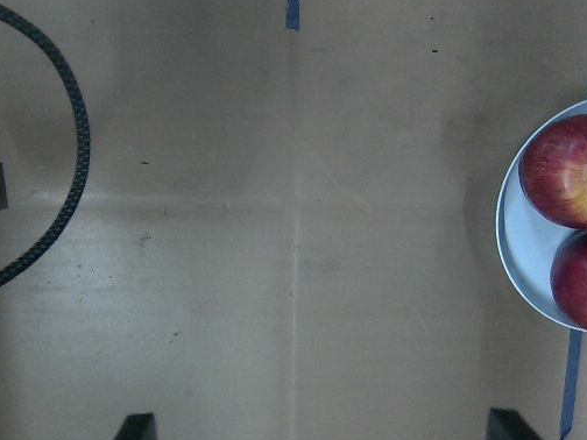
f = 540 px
Q1. From the camera's perspective, should a hand pushing the apple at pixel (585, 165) sideways away from the gripper start on its right or left side?
A1. left

Q2. If someone looks at a mirrored copy of this photo, which side, right or left, should they search for the apple?
A2. left

